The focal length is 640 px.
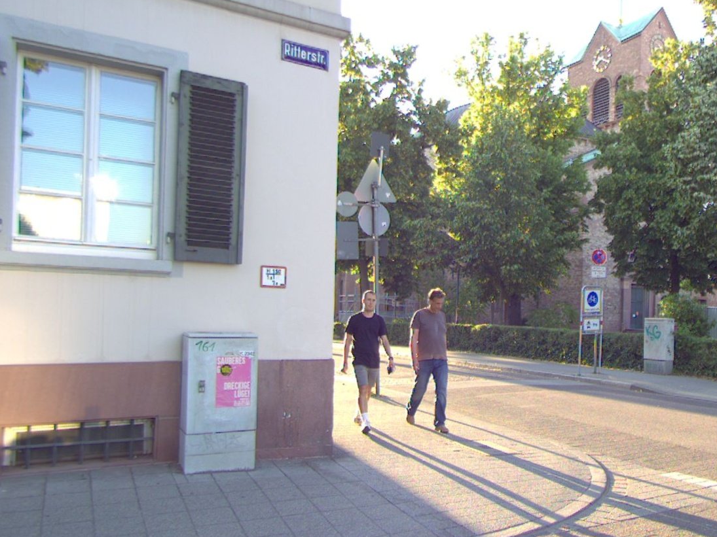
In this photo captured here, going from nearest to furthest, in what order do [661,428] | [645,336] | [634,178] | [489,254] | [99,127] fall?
[99,127]
[661,428]
[645,336]
[489,254]
[634,178]

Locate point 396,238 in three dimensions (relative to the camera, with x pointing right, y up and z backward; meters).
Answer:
(2.06, 1.48, -33.80)

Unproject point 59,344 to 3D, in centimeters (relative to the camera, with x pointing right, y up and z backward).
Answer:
(-240, -61, -567)

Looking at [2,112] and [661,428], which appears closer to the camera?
[2,112]

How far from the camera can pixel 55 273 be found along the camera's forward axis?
570 cm

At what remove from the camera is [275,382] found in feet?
20.8

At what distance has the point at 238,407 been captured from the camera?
230 inches

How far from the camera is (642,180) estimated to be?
122 feet

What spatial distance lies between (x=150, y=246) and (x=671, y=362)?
14165 millimetres

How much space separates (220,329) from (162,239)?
91 cm

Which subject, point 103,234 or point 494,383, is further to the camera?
point 494,383

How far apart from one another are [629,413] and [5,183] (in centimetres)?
826

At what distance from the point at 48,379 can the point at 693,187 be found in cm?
1596

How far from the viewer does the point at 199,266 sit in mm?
6124

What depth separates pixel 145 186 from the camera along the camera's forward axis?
247 inches

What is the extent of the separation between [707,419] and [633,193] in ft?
103

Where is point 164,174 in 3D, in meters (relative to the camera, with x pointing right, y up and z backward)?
(-1.66, 0.77, -6.02)

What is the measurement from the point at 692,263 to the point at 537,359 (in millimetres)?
23124

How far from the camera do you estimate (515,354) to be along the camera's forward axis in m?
20.7

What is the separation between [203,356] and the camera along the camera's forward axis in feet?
18.9

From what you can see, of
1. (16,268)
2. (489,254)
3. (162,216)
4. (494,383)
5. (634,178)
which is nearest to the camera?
(16,268)

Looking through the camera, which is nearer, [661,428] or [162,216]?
[162,216]

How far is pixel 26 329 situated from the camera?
18.4 ft
